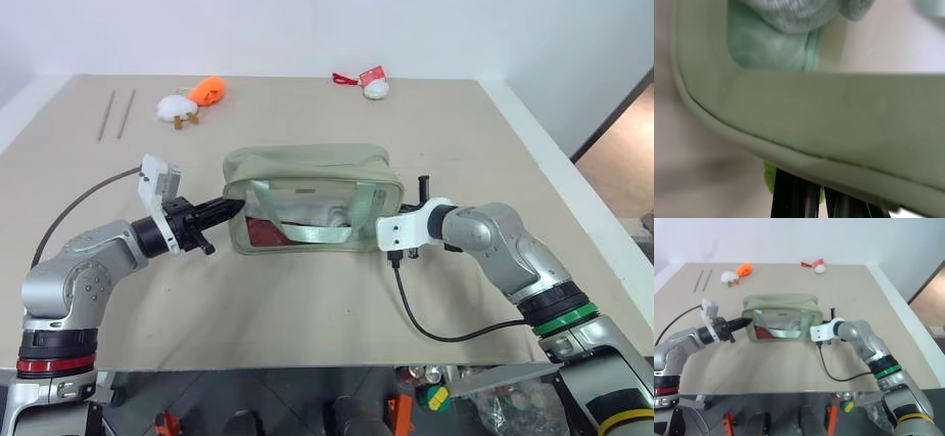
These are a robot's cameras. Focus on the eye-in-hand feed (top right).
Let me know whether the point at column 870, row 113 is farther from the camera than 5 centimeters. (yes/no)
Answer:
Yes
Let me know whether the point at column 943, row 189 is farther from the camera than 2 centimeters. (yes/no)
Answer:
Yes
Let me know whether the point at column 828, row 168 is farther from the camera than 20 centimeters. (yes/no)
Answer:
No
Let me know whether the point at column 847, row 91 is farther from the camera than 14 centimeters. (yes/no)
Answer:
No
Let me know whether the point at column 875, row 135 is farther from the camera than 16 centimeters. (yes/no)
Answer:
No
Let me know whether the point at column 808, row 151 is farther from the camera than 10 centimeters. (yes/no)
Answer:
No
